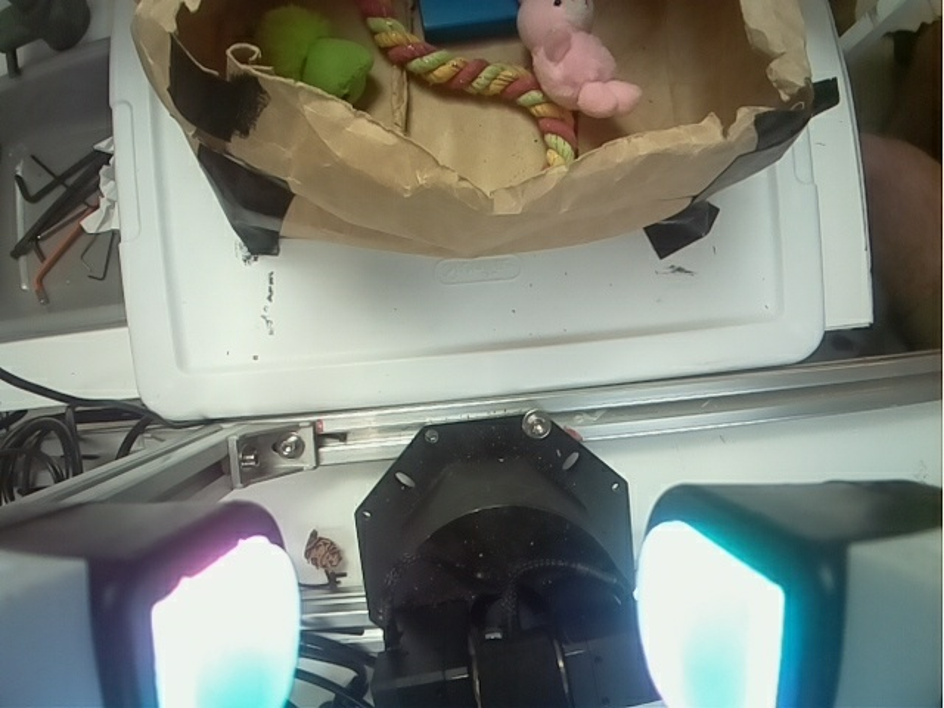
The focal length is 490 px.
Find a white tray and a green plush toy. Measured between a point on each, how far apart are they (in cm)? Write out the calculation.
White tray: pixel (322, 325), depth ≈ 29.7 cm
Green plush toy: pixel (292, 40), depth ≈ 24.5 cm
Offset across the image ≈ 14.7 cm
Depth offset = 29.7 - 24.5 = 5.2 cm
Distance = √(offset across the image² + depth offset²) = √(14.7² + 5.2²) = 15.6 cm
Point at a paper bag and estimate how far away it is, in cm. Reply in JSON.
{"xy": [286, 146], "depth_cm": 16.1}
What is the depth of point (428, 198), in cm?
15.6
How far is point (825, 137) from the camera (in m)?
0.287
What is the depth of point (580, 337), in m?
0.290
